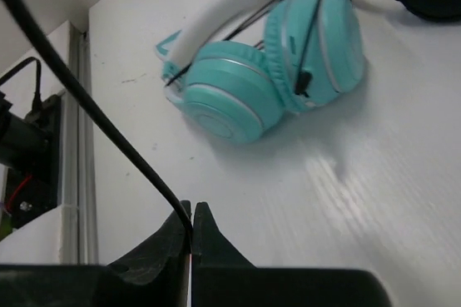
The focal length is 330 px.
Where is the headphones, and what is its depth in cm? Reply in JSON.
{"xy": [238, 88], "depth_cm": 22.3}
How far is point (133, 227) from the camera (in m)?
0.306
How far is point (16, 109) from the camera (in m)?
0.548
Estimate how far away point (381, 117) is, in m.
0.234
